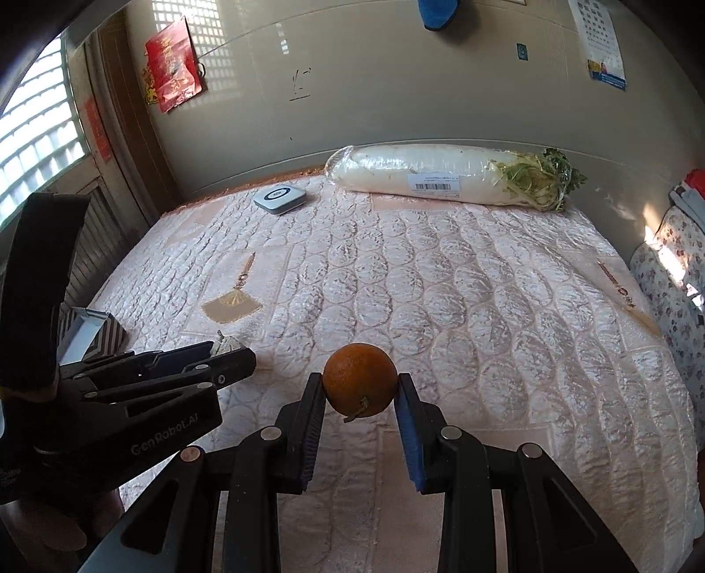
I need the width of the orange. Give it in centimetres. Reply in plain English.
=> roughly 3.1 cm
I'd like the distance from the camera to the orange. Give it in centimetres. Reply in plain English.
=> It's roughly 10.3 cm from the lens.
